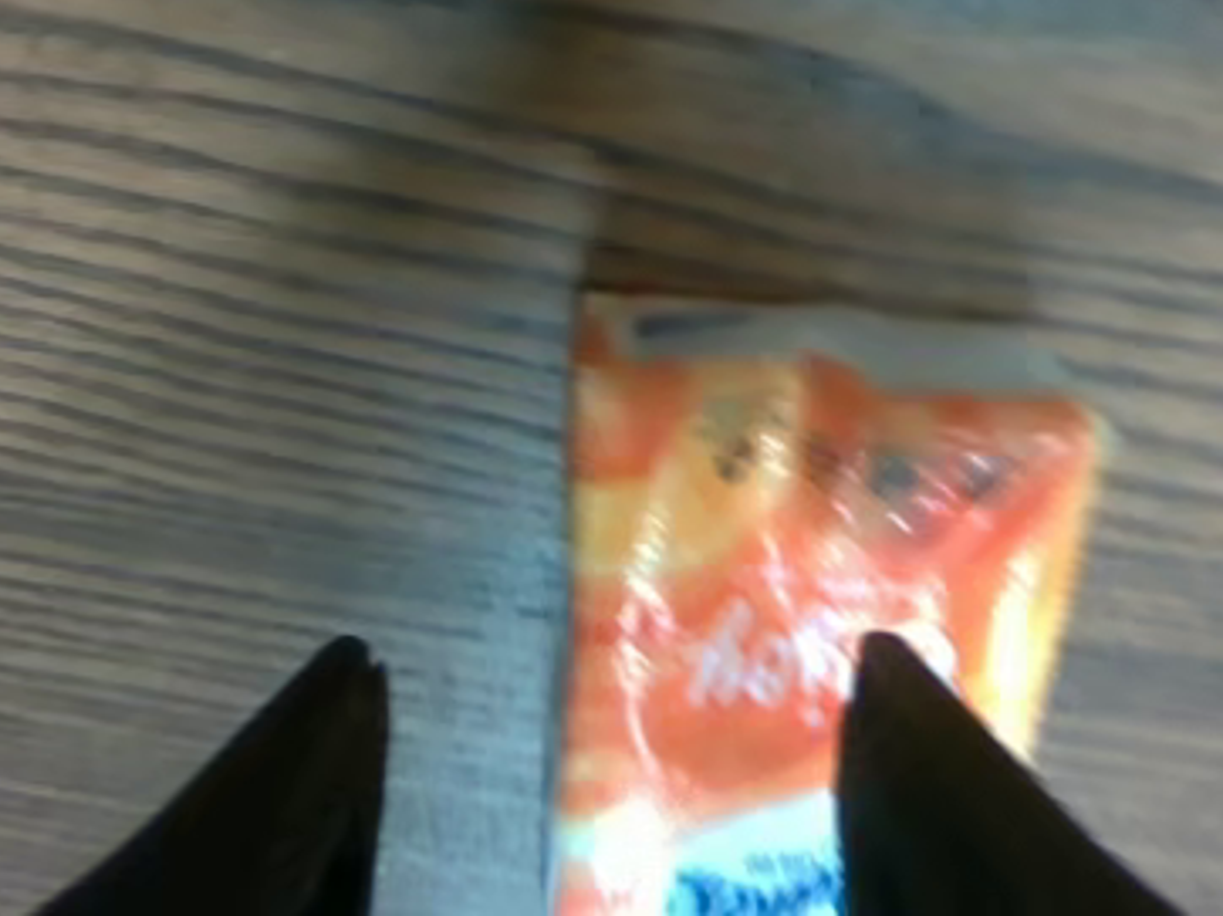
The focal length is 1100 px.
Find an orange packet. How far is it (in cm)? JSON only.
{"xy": [839, 458], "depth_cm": 11.5}
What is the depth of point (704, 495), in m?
0.117
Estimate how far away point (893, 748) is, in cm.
7.5
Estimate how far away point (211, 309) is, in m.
0.132
